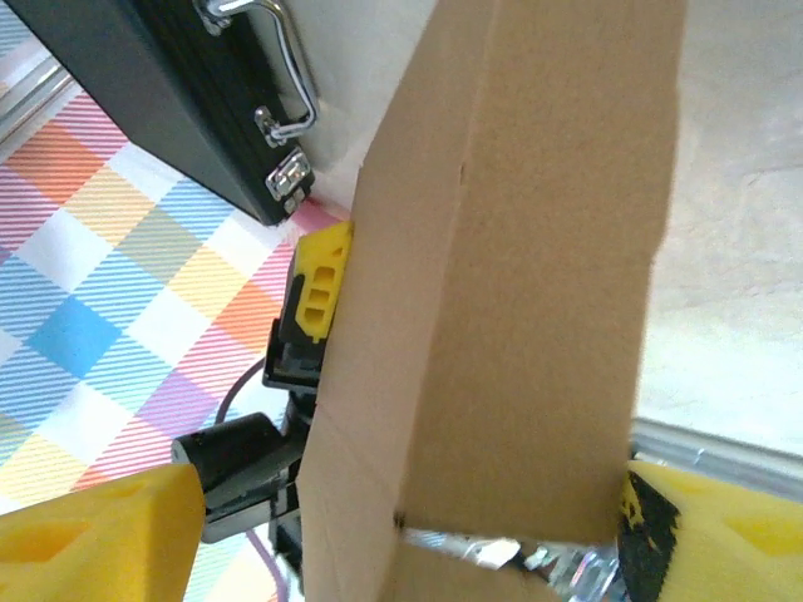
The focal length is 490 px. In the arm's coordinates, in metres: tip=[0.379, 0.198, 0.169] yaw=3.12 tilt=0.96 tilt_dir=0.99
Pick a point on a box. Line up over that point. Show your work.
Box: at (502, 276)
Spot straight below the gripper: (403, 488)
Offset right in the image ≈ -0.006 m (measured in the arm's xy plane; from this camera angle, the point appears right of the landing spot)
Offset up in the image ≈ 0.023 m
Image right, in the arm's axes = (cos(yaw), sin(yaw)) = (cos(3.12), sin(3.12)) = (-1.000, 0.022)
Image up, in the arm's axes = (-sin(yaw), cos(yaw)) = (-0.022, -1.000)
Move = offset right × image right + offset up × image up = -0.006 × (-1.000, 0.022) + 0.023 × (-0.022, -1.000) = (0.005, -0.023) m
New position = tip + move = (0.379, 0.198) + (0.005, -0.023) = (0.384, 0.175) m
Distance to move = √(0.005² + (-0.023)²) = 0.024 m
Lined up already (within 0.02 m)? 0.024 ≥ 0.02, so no
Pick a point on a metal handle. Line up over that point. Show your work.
Metal handle: at (295, 69)
Spot straight below the gripper: (403, 488)
Offset right in the image ≈ -0.191 m
Offset up in the image ≈ -0.130 m (measured in the arm's xy plane; from this camera angle, the point appears above the landing spot)
Image right, in the arm's axes = (cos(yaw), sin(yaw)) = (cos(3.12), sin(3.12)) = (-1.000, 0.022)
Image up, in the arm's axes = (-sin(yaw), cos(yaw)) = (-0.022, -1.000)
Move = offset right × image right + offset up × image up = -0.191 × (-1.000, 0.022) + (-0.130) × (-0.022, -1.000) = (0.194, 0.126) m
New position = tip + move = (0.379, 0.198) + (0.194, 0.126) = (0.573, 0.324) m
Distance to move = √(0.194² + 0.126²) = 0.231 m
Lined up already (within 0.02 m)? 0.231 ≥ 0.02, so no
